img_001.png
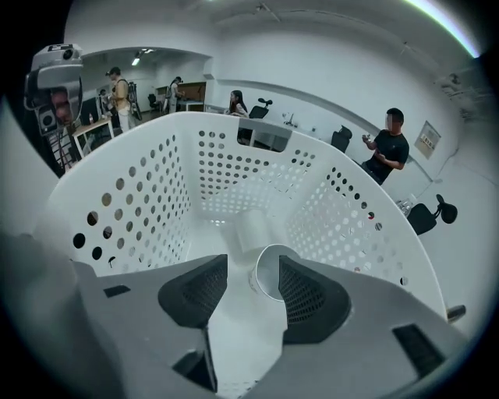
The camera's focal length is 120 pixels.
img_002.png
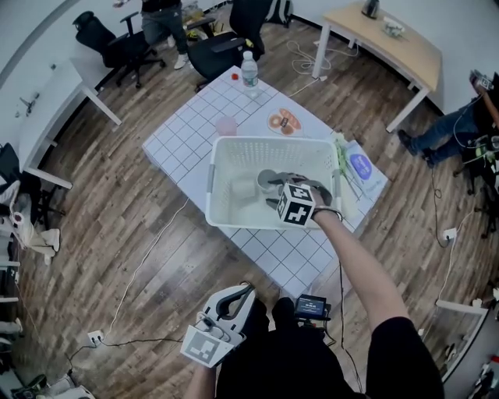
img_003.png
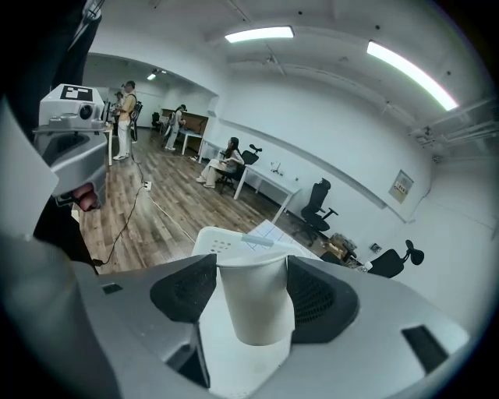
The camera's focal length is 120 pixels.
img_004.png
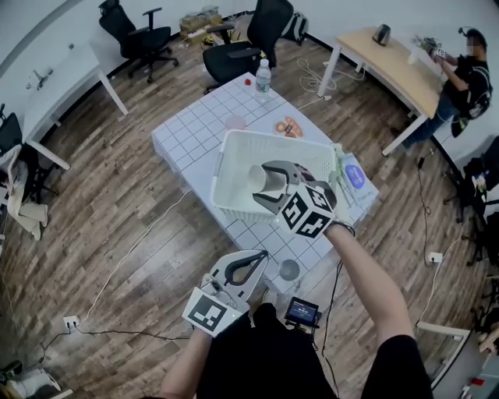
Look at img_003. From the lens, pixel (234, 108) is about 2.795 m away.
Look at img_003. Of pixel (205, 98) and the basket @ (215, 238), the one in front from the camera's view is the basket @ (215, 238).
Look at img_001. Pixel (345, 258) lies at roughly 0.132 m from the camera.
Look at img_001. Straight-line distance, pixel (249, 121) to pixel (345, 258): 0.237 m.
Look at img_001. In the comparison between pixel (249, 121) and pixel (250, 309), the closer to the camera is pixel (249, 121).
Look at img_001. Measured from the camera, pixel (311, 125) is 1.964 m away.
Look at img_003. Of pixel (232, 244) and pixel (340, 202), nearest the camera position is pixel (232, 244).
